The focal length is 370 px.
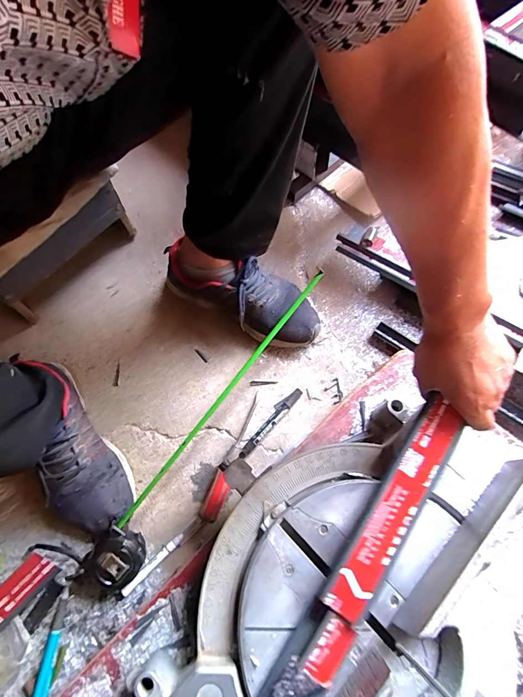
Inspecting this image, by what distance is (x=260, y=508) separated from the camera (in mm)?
441

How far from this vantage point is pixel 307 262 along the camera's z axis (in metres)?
0.681

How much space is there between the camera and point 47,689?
0.441 meters

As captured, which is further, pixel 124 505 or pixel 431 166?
pixel 124 505

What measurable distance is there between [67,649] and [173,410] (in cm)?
32.2

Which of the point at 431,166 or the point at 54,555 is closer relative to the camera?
the point at 431,166

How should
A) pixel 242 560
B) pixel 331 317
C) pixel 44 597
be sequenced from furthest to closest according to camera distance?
pixel 331 317
pixel 44 597
pixel 242 560

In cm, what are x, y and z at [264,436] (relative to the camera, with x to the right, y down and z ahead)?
(0.5, 13.3, 55.8)

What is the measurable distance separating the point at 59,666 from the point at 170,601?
0.521ft

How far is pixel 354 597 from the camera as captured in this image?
1.190 feet

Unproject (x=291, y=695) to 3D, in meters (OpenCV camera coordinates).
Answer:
(0.027, 0.315, 0.334)

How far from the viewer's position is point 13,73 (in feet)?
0.765

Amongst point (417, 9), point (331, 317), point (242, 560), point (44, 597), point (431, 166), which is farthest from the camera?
point (331, 317)

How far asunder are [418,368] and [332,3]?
33.4 centimetres

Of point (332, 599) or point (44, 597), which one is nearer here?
point (332, 599)

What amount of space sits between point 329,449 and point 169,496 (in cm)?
24.4

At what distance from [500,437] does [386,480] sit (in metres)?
0.248

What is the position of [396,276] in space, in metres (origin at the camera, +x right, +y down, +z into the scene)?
(0.228, -0.122, 0.620)

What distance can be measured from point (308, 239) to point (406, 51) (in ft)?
1.543

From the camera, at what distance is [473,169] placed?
275 mm

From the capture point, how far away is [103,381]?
60.1cm

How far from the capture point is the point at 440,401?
406 mm

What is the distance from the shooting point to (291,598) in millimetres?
391
